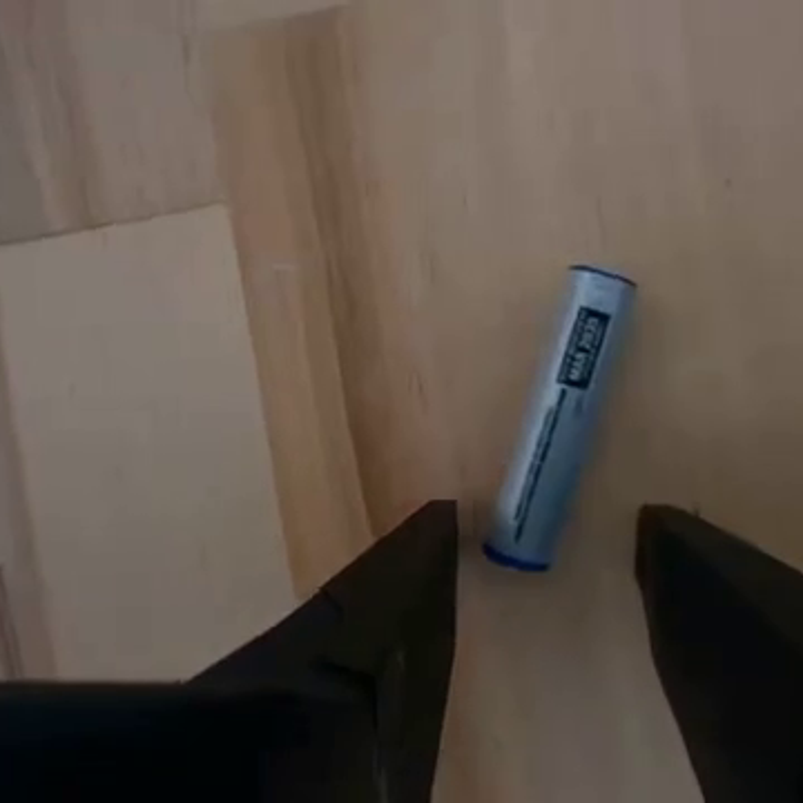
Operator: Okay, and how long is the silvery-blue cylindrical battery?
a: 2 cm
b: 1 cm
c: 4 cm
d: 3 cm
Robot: c
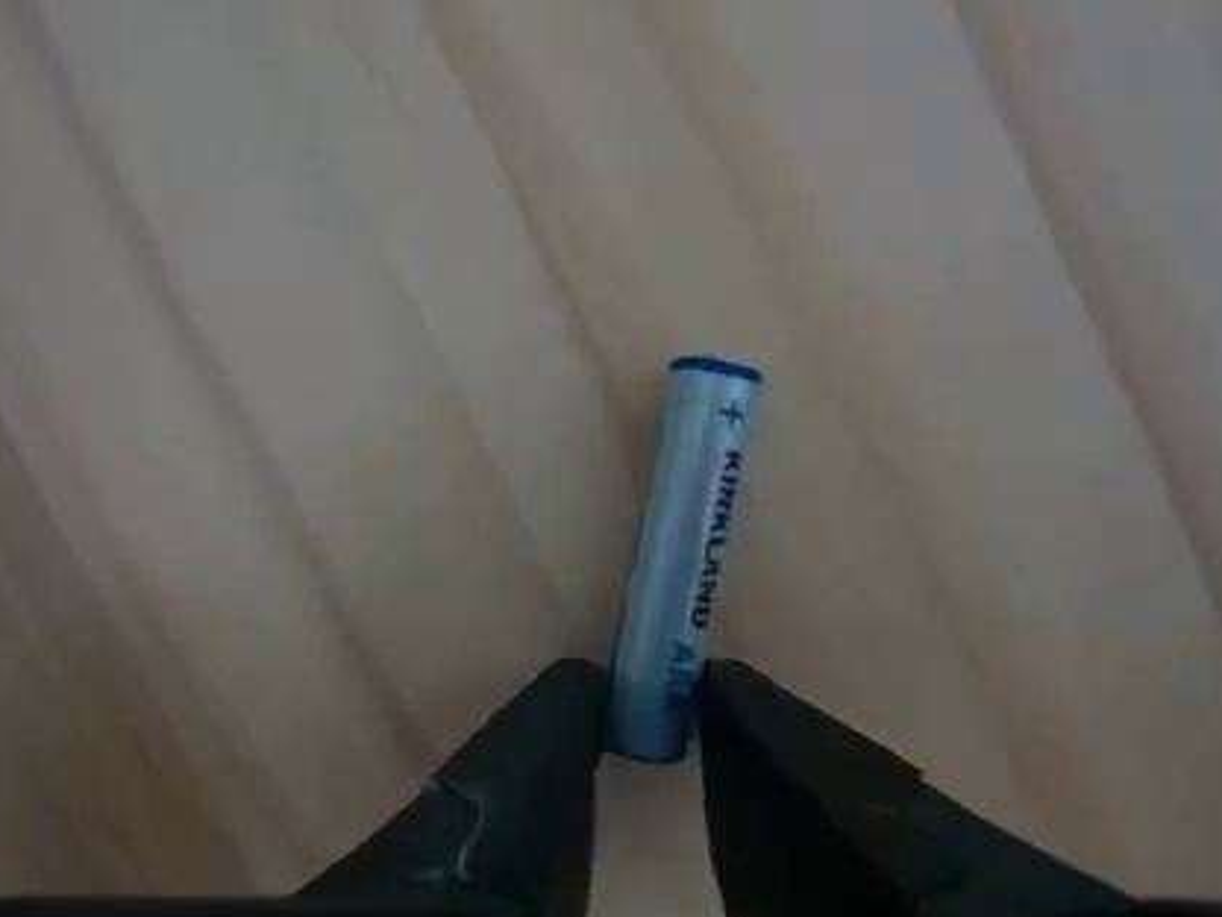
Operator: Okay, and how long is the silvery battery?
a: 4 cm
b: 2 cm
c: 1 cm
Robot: a
